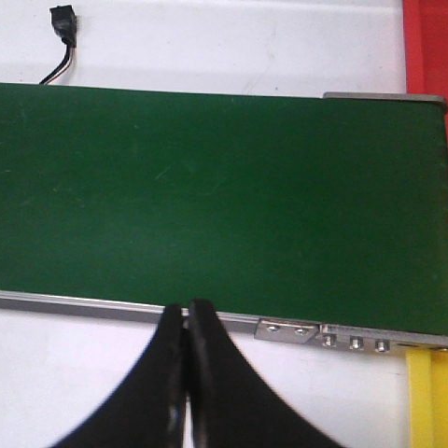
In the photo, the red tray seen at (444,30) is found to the right of the gripper.
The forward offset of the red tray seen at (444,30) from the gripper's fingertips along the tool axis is 340 mm.
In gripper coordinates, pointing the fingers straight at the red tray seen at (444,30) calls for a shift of 221 mm right and 78 mm up.
